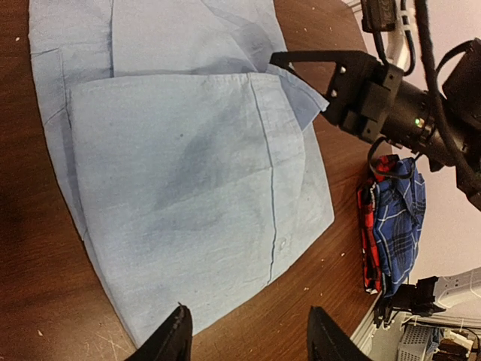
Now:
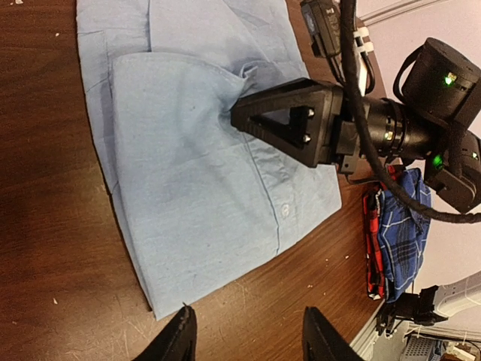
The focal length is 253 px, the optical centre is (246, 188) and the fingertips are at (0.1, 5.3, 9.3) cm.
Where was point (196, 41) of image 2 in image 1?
[169, 51]
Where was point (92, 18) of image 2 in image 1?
[45, 34]
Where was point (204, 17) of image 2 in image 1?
[177, 21]
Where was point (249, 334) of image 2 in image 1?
[246, 344]
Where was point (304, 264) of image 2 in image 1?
[299, 267]
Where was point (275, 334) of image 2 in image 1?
[272, 341]
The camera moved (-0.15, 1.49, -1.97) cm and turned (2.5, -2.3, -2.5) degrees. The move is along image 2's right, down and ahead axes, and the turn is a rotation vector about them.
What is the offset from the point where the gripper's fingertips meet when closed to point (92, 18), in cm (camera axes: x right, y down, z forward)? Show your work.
Match in image 1: (45, 34)
Lens distortion: too large to triangulate
Depth ≈ 14.3 cm
Right of the camera ≈ -12.2 cm
Down from the camera ≈ -13.4 cm
Offset = (right, down, depth) − fingertips = (-12.2, -13.4, 14.3) − (0.1, 5.3, 9.3) = (-12.3, -18.7, 5.0) cm
Between the fingers? no
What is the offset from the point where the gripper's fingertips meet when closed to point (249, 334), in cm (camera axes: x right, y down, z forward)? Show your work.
Match in image 1: (246, 344)
Lens distortion: too large to triangulate
Depth ≈ 23.8 cm
Right of the camera ≈ 0.3 cm
Down from the camera ≈ 15.5 cm
Offset = (right, down, depth) − fingertips = (0.3, 15.5, 23.8) − (0.1, 5.3, 9.3) = (0.2, 10.2, 14.5) cm
Between the fingers? no
